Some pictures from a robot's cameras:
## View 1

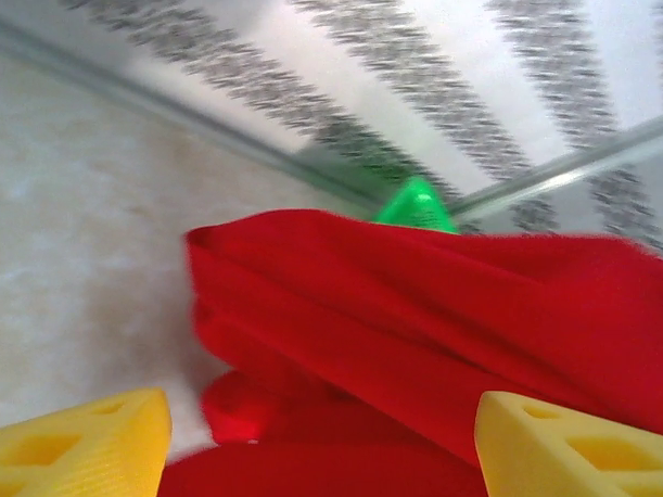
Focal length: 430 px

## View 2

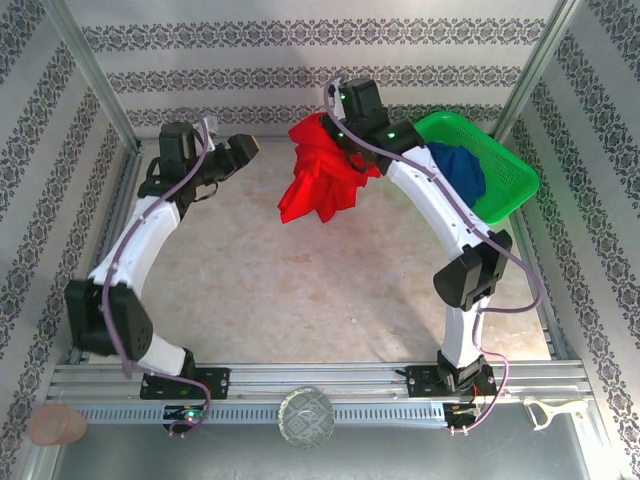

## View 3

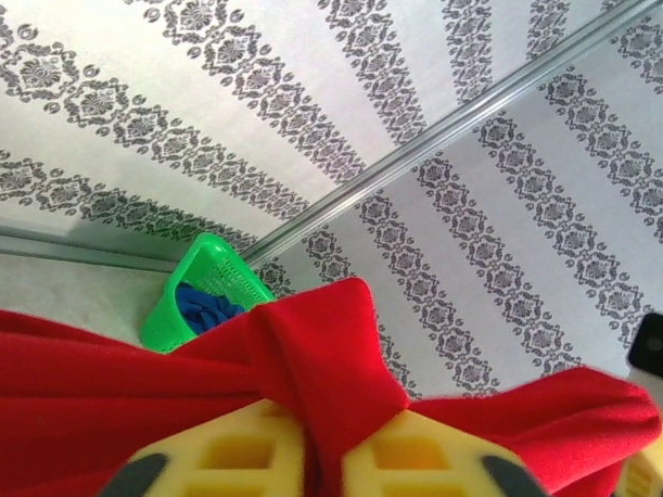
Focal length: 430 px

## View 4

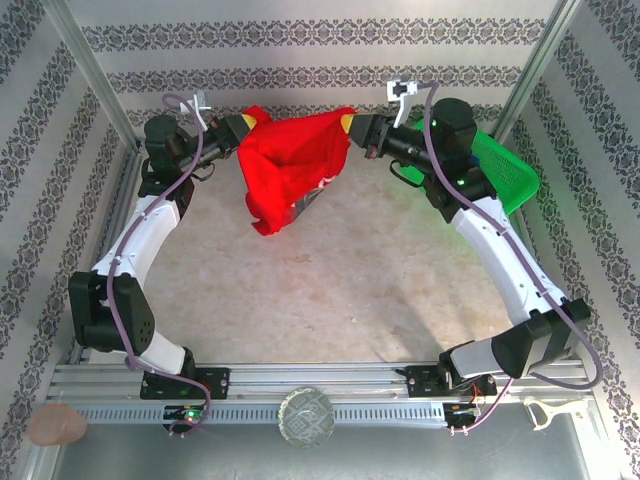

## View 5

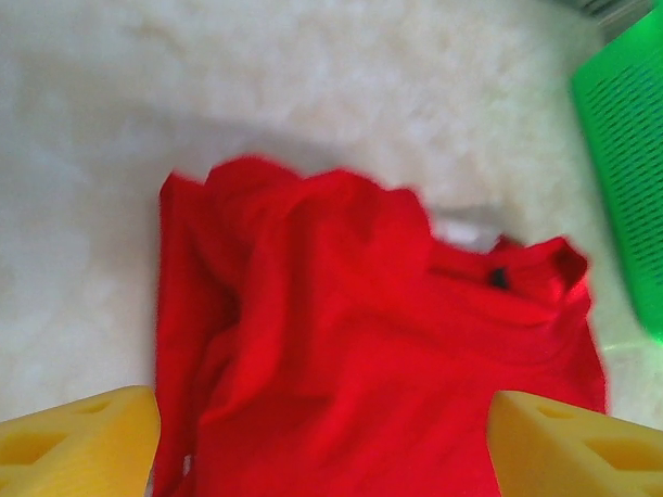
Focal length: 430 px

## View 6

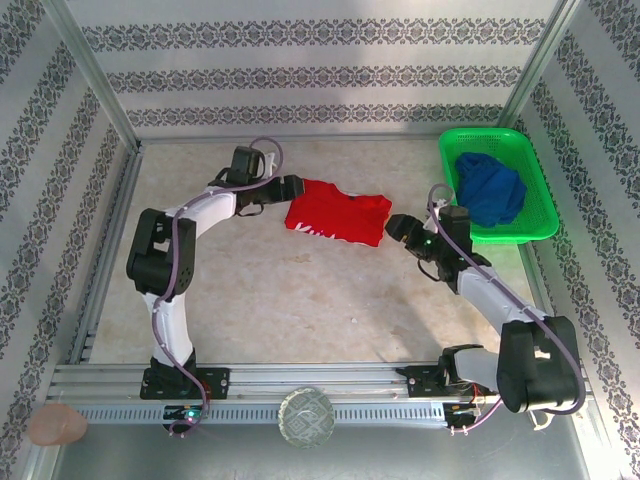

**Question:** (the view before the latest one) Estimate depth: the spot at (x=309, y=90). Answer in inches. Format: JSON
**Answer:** {"value_in": 9.5}

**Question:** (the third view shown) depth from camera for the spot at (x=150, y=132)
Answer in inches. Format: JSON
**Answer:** {"value_in": 19.4}

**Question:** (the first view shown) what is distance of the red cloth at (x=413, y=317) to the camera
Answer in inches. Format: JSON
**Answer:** {"value_in": 7.8}

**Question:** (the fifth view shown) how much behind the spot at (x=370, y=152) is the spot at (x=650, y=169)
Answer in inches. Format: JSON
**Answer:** {"value_in": 5.7}

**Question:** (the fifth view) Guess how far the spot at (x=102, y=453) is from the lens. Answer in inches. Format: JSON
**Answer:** {"value_in": 2.8}

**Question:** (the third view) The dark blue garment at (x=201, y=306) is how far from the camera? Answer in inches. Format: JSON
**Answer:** {"value_in": 25.8}

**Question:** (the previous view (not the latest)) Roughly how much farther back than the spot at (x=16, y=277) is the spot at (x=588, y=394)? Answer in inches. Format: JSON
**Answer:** {"value_in": 4.6}

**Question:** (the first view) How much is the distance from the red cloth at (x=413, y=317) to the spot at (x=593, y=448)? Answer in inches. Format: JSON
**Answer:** {"value_in": 4.9}

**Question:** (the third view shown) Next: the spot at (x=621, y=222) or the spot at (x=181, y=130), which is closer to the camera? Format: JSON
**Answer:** {"value": "spot at (x=181, y=130)"}

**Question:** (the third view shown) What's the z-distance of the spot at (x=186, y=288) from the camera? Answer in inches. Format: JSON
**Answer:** {"value_in": 26.7}

